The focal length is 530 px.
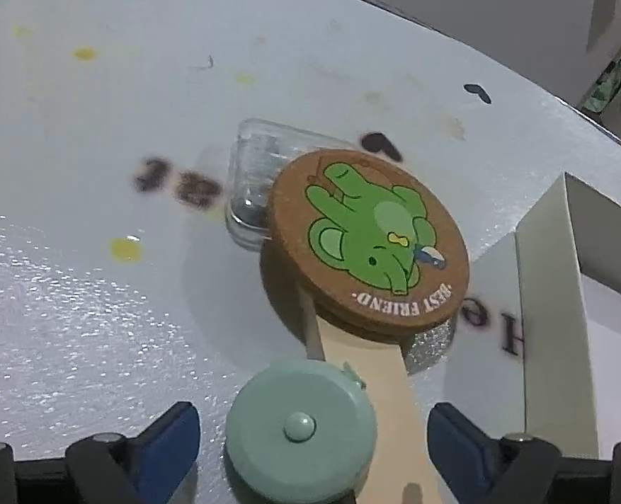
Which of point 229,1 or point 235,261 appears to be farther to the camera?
point 229,1

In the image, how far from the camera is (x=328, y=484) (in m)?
0.15

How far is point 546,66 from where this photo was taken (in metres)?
1.02

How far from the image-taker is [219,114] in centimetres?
27.9

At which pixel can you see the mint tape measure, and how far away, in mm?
(300, 439), 158 mm

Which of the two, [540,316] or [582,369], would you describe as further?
[540,316]

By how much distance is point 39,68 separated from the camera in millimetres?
255

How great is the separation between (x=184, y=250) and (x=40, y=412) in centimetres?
8.9

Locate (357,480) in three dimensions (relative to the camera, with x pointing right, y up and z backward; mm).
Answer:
(15, -71, -154)

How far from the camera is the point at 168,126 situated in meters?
0.26

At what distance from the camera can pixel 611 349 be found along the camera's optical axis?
0.897 ft

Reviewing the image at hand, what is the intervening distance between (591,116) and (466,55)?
282.2 centimetres

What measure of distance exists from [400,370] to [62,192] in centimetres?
15.9

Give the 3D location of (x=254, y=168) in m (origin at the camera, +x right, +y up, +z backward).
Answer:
(-0.028, 0.041, -0.258)

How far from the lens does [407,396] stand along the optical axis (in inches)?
7.49

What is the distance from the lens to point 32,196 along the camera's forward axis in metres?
0.20

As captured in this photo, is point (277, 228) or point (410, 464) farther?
point (277, 228)

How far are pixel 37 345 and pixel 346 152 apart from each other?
162 millimetres
